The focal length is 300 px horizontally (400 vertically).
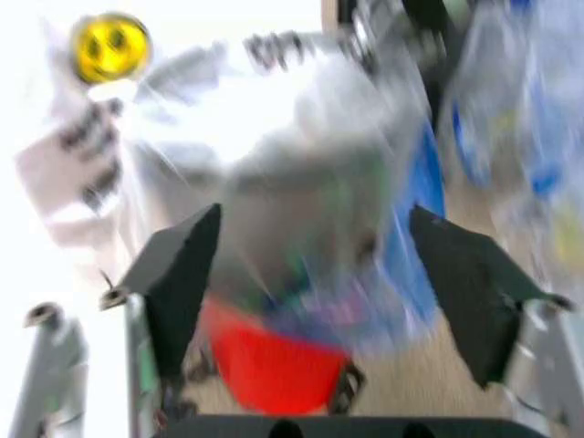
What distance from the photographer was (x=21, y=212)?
14.58 inches

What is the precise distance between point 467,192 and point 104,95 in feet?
2.27

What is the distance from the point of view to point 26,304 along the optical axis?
39.7 centimetres

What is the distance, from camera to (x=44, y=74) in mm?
323

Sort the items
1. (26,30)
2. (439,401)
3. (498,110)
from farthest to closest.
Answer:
(498,110) > (439,401) > (26,30)

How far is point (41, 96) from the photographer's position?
1.063ft

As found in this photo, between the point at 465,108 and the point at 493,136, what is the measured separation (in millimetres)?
70

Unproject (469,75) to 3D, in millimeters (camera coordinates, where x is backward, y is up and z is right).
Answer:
(-627, 231, 375)

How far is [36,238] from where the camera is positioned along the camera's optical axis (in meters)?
0.39

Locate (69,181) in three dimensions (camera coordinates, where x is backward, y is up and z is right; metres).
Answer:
(-0.368, 0.037, -0.280)

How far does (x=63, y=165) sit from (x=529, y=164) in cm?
72.1

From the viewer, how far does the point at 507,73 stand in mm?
584

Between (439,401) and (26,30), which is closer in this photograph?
(26,30)

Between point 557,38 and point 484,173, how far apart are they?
205mm

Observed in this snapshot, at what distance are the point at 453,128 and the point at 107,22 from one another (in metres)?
0.65

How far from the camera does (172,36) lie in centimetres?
42.3

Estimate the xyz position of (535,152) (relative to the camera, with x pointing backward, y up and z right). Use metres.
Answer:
(-0.523, 0.090, 0.428)

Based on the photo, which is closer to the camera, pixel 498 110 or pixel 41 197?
pixel 41 197

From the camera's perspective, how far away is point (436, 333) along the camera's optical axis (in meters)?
0.49

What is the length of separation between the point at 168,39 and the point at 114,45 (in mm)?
70

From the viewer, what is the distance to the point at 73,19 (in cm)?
35.1

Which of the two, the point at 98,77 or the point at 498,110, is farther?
the point at 498,110

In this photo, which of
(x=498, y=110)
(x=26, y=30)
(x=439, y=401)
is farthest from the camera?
(x=498, y=110)
